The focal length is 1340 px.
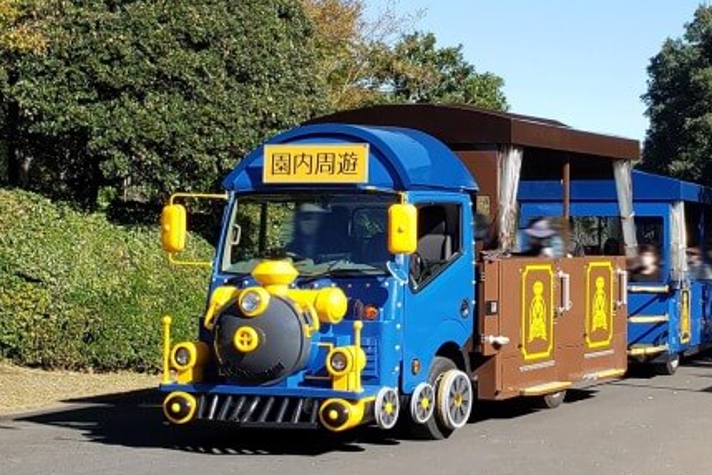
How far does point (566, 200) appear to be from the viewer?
15.1m

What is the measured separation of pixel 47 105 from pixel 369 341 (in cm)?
945

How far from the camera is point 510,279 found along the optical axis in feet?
44.5

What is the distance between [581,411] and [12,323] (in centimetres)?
768

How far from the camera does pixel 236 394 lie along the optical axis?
38.3 ft

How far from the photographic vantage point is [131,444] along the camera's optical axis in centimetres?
1236

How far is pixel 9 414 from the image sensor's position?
1464 cm

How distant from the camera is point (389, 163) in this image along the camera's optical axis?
479 inches

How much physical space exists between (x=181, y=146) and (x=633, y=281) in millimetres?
6959

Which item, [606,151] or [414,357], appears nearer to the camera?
[414,357]

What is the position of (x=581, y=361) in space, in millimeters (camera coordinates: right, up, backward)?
(2574, -1410, -15253)

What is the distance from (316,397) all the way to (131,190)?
1036 cm

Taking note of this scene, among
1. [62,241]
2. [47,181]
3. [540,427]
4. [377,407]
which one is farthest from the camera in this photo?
[47,181]

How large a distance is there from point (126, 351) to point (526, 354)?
6.46 meters

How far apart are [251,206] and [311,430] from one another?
7.87ft

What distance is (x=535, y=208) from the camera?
1785 centimetres

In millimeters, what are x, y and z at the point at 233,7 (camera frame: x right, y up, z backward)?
(-1884, 3528, -20665)

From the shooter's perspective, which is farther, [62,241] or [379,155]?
[62,241]

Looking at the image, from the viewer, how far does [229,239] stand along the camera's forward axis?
12681 mm

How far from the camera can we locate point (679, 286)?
19.9 metres

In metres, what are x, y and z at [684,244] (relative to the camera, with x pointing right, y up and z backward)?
(4.96, -0.11, -20.15)

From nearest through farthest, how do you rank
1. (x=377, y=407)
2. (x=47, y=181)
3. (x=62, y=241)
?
(x=377, y=407), (x=62, y=241), (x=47, y=181)

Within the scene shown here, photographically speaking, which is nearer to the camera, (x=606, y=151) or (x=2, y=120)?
(x=606, y=151)
